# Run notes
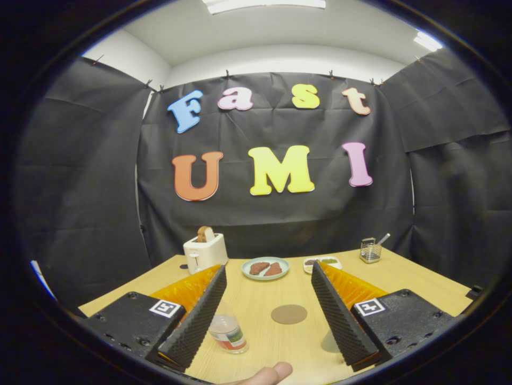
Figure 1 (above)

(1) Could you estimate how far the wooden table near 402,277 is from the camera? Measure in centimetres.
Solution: About 37.3 cm.
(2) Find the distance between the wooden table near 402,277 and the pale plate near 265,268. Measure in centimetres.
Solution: roughly 54.0 cm
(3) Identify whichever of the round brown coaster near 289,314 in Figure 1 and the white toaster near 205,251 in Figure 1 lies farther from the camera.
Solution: The white toaster is the more distant one.
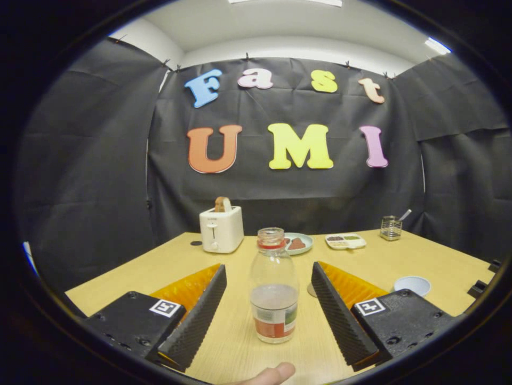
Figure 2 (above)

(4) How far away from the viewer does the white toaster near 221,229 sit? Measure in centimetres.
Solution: It's 56.6 cm away.
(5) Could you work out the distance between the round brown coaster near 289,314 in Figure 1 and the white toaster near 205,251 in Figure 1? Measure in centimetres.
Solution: About 38.5 cm.
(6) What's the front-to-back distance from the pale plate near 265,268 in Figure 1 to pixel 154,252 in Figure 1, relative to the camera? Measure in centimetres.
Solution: Roughly 26.4 cm farther from the camera.
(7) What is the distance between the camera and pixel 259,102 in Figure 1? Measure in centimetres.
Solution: 97.8 cm, roughly.
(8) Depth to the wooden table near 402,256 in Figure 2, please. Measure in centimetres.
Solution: Somewhere near 38.4 cm.
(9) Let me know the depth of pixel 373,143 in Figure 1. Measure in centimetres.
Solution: 89.1 cm from the camera.
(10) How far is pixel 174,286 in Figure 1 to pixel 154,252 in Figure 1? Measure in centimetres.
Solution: They're about 105.7 cm apart.
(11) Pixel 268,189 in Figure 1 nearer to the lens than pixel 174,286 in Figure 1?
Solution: No.
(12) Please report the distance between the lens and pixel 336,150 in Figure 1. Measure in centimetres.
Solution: The camera is 91.7 cm from pixel 336,150 in Figure 1.
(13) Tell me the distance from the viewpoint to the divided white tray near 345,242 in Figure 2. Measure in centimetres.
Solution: Maybe 58.1 cm.
